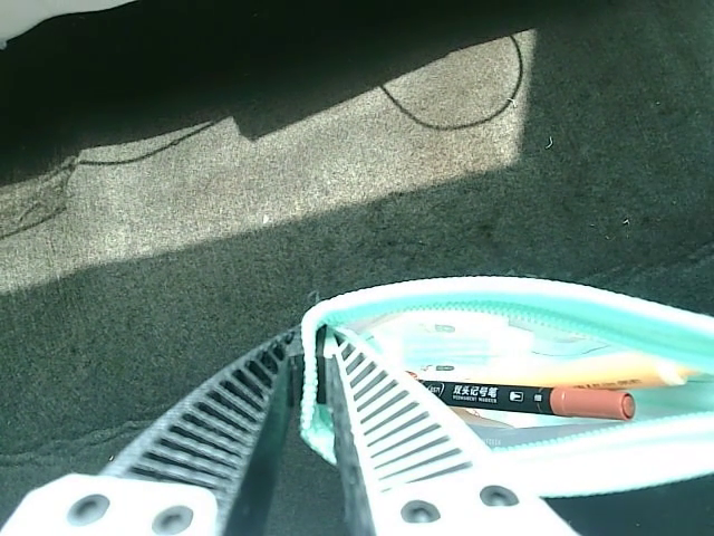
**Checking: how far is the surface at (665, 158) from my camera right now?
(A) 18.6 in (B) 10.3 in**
B

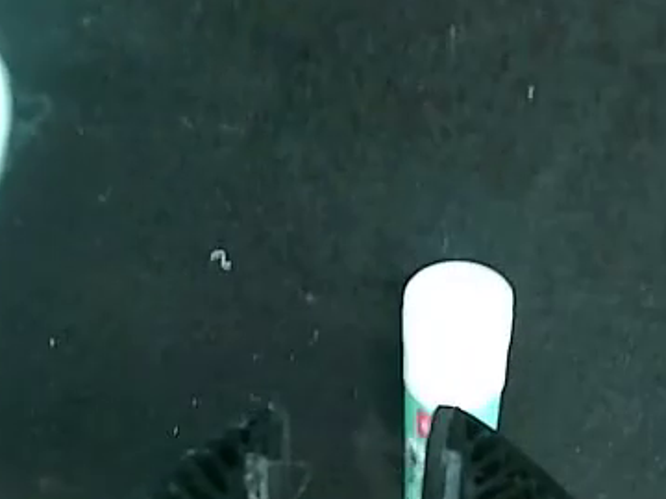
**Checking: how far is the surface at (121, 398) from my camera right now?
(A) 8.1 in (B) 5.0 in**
A

